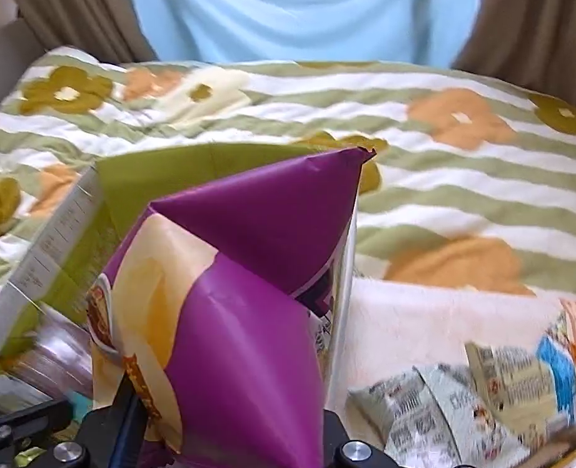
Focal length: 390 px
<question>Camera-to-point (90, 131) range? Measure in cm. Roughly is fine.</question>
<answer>91</answer>
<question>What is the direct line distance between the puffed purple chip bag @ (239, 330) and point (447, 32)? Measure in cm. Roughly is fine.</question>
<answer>146</answer>
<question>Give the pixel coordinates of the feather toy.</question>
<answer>no feather toy visible</answer>
